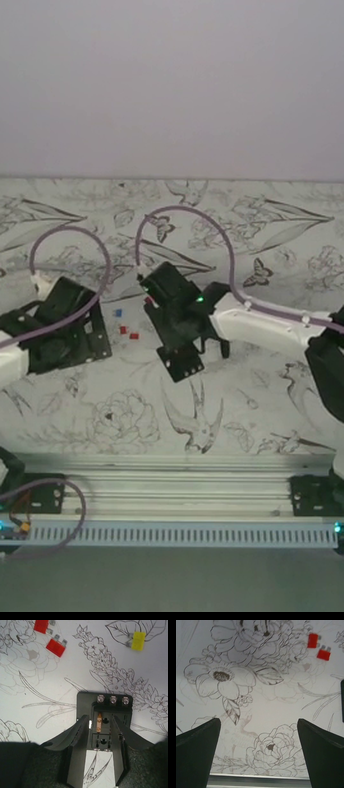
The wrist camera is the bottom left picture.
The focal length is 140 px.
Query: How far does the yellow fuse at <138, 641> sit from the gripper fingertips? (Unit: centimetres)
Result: 10 cm
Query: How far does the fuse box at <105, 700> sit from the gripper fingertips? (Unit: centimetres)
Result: 4 cm
